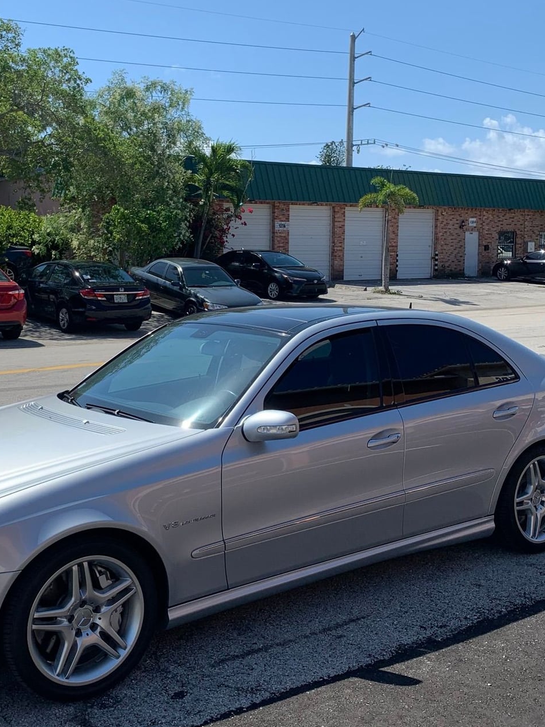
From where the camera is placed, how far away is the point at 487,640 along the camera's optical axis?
4350 millimetres

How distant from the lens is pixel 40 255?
89.5 ft

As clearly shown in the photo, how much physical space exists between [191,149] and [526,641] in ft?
85.8

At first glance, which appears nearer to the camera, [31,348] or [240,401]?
[240,401]

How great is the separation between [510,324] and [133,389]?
17.8 m

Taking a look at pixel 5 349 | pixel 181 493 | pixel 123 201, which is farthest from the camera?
pixel 123 201

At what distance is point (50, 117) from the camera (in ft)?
68.7

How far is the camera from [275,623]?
4443mm

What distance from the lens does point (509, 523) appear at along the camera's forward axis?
5.36m

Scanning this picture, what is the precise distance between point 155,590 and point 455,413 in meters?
1.98

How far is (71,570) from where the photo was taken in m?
3.64

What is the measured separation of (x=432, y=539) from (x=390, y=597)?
1.31ft

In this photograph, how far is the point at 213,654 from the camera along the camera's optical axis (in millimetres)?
4130

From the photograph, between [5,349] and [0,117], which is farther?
[0,117]

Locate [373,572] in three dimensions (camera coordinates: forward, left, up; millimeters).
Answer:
(5155, -555, -1151)

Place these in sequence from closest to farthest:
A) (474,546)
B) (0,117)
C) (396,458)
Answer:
(396,458) < (474,546) < (0,117)

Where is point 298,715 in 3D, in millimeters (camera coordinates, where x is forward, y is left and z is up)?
(3636, -97, -1367)

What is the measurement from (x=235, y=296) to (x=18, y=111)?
670 centimetres

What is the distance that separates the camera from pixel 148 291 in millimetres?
20693

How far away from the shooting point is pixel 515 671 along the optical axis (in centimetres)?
406

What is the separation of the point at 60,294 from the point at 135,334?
5.84 ft

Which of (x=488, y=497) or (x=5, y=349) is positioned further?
(x=5, y=349)

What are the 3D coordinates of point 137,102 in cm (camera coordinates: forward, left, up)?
(2800, 423, 820)
